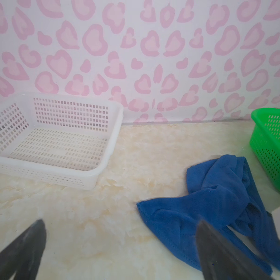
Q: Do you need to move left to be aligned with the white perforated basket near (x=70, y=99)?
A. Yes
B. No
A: A. Yes
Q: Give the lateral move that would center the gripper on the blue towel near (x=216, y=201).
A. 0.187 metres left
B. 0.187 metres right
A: B. 0.187 metres right
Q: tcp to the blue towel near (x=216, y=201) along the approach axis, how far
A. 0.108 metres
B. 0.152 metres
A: B. 0.152 metres
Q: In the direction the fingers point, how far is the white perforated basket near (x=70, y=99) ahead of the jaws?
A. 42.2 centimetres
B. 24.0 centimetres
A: A. 42.2 centimetres
